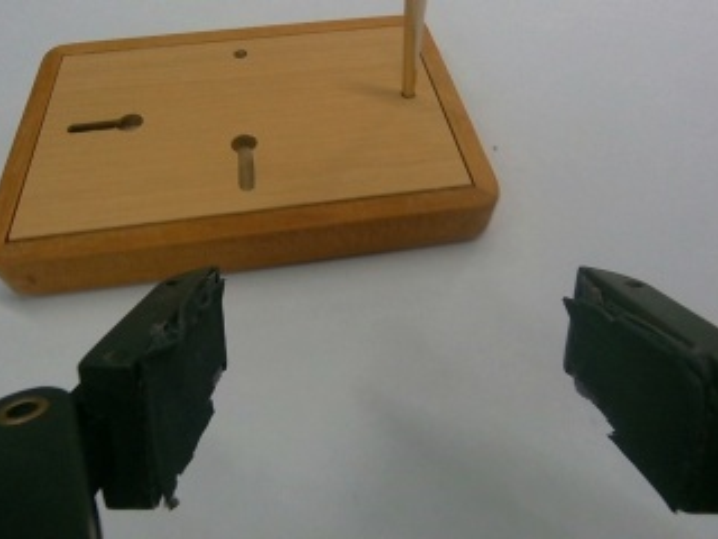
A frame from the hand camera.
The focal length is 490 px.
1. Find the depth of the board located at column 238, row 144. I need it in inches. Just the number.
7.1
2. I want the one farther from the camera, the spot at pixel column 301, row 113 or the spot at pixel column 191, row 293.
spot at pixel column 301, row 113
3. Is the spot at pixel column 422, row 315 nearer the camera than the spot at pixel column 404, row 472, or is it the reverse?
spot at pixel column 404, row 472
